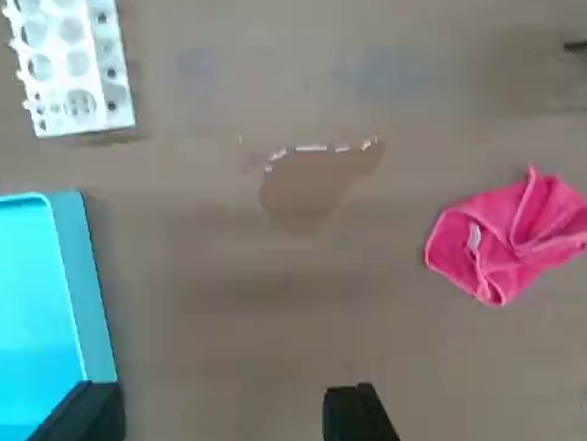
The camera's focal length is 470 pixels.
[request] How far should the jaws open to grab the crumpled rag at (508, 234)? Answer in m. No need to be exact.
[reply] 0.12 meters
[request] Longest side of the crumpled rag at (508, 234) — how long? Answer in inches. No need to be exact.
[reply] 7 inches
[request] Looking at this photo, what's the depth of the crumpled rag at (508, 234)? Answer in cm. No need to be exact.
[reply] 53 centimeters
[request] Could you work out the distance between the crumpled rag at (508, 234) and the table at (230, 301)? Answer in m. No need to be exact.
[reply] 0.33 meters
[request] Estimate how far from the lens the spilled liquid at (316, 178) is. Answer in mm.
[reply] 533 millimeters
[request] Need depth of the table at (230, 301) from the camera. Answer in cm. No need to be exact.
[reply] 57 centimeters
